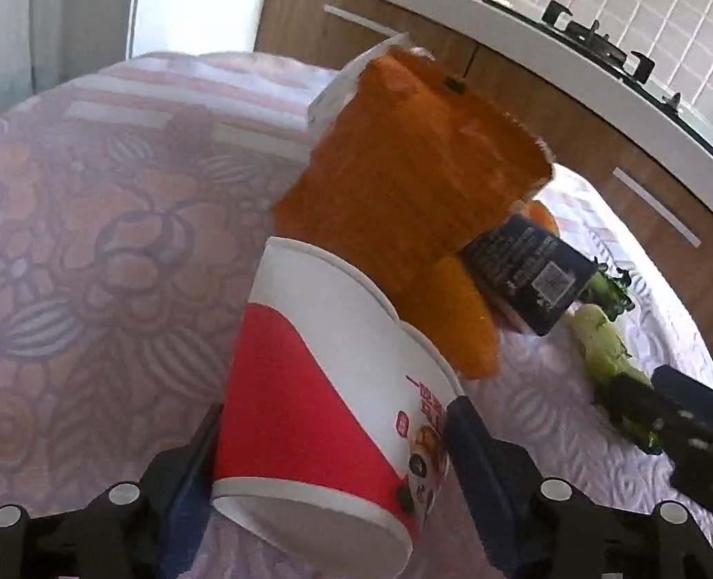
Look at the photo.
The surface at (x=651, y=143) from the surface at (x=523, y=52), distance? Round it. 19 cm
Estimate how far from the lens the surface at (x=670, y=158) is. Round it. 37 cm
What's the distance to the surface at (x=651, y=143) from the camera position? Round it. 38 cm
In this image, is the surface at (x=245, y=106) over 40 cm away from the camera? no
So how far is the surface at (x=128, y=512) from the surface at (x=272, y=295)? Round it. 6 cm
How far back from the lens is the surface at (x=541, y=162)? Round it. 13 cm
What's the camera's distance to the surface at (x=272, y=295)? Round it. 11 cm
